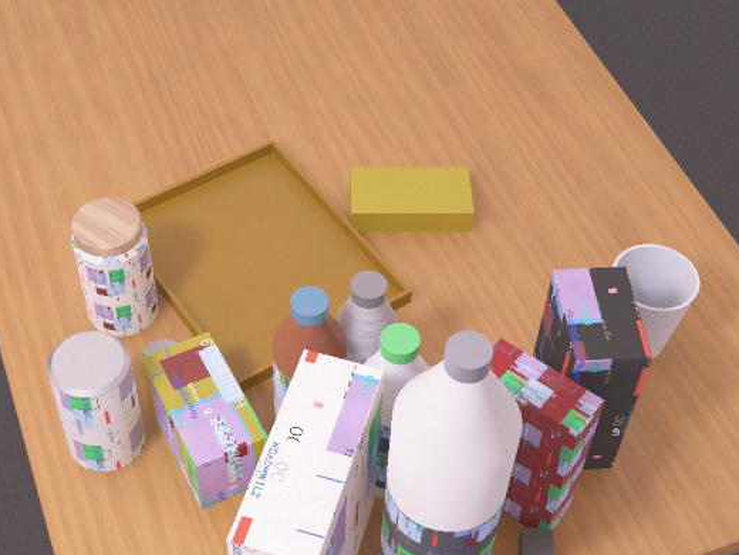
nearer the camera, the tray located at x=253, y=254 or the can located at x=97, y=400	The can
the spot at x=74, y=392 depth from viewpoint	973 millimeters
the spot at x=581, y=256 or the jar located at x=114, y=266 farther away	The spot at x=581, y=256
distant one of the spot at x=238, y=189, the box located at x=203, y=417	The spot at x=238, y=189
